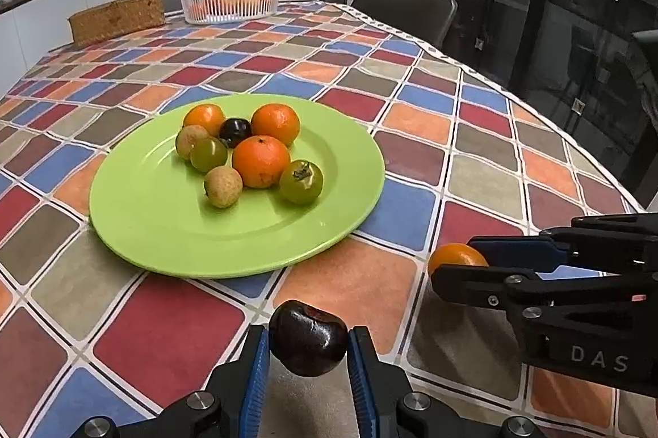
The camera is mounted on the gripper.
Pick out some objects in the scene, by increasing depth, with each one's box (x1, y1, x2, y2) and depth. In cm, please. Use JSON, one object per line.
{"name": "green tomato", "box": [279, 160, 324, 205], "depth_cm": 21.4}
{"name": "green plate", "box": [90, 94, 385, 278], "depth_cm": 22.4}
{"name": "green tomato", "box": [189, 137, 228, 173], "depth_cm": 23.9}

